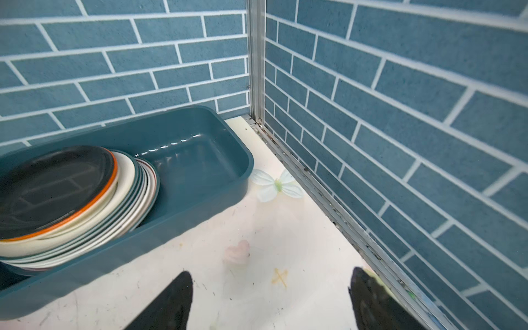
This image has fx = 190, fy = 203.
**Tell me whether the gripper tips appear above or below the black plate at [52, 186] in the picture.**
Below

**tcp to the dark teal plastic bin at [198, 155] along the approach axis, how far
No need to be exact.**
32 cm

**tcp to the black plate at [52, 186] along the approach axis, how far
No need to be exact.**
17 cm

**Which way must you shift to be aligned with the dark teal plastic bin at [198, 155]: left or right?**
Left

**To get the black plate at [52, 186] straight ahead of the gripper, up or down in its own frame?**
Down

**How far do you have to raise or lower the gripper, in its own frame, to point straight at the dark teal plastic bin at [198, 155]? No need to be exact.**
Down by 6 cm

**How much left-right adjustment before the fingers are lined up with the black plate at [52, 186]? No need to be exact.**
Left by 31 cm

